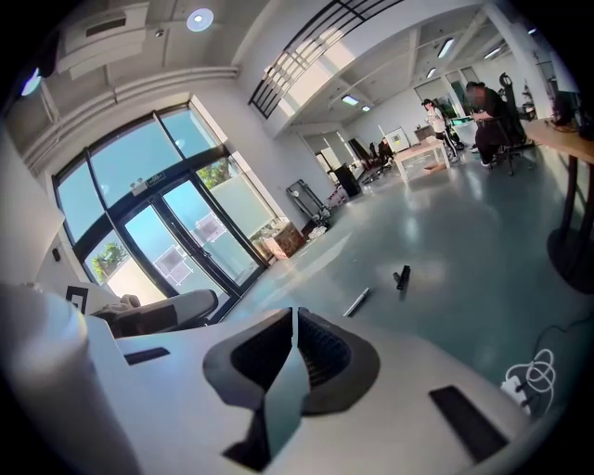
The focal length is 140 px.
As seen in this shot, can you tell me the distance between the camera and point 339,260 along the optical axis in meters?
1.668

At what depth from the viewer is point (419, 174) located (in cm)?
207.4

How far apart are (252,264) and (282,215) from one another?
1.222 m

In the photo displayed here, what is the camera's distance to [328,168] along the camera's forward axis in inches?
188.69

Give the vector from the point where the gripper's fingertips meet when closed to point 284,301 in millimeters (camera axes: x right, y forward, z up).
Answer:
(-123, 1559, -676)

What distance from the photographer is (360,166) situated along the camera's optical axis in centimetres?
617.3

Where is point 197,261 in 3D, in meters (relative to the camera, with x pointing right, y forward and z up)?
(-1.657, 2.110, -0.326)

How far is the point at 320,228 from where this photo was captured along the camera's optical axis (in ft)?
8.707

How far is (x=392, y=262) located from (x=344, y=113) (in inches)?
247.06

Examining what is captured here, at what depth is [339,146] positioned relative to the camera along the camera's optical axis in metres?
5.564

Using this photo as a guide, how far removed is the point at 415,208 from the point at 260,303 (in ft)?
8.142

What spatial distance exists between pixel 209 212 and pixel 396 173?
4.486 meters

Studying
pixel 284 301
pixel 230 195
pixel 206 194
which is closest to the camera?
pixel 284 301

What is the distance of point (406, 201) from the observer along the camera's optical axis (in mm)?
1692

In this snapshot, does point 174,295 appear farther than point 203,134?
No

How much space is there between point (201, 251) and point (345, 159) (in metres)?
6.578

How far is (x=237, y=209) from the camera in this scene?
2.721 meters

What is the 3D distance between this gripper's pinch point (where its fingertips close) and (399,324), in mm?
997

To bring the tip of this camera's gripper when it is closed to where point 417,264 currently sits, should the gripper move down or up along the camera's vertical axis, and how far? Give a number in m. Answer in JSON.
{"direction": "down", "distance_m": 0.130}

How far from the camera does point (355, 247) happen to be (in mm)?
1657

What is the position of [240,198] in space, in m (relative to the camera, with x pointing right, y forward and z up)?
(-1.133, 2.784, 0.899)

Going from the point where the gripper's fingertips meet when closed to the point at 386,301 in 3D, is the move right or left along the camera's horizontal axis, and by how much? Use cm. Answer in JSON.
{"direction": "right", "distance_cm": 67.3}

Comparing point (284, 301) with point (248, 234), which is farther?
point (248, 234)

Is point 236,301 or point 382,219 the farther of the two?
point 236,301

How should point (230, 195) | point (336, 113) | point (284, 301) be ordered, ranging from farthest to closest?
point (336, 113), point (230, 195), point (284, 301)

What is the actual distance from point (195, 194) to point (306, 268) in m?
2.382

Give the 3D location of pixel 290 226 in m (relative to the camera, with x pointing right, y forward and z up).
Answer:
(-0.083, 2.834, 0.304)
